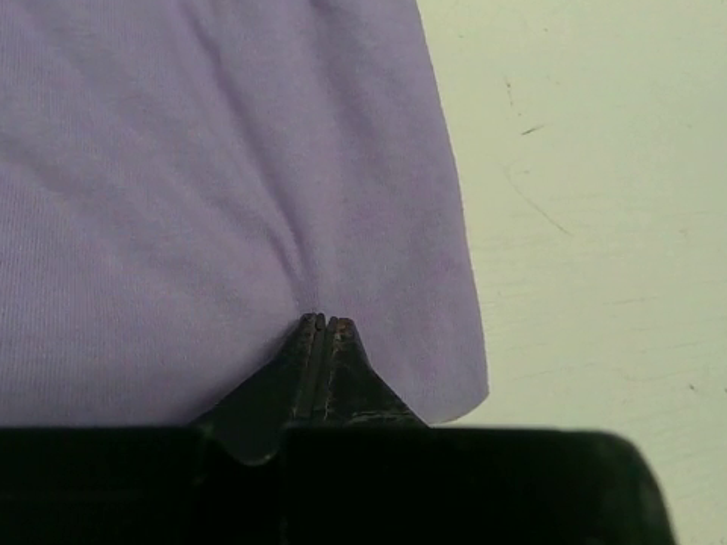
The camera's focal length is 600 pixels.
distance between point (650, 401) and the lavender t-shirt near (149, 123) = 0.220 meters
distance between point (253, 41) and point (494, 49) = 0.143 meters
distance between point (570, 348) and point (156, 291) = 0.168 meters
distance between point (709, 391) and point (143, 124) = 0.251 meters
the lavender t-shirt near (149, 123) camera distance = 0.148 meters
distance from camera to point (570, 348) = 0.242 meters
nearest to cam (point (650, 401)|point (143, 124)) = point (143, 124)
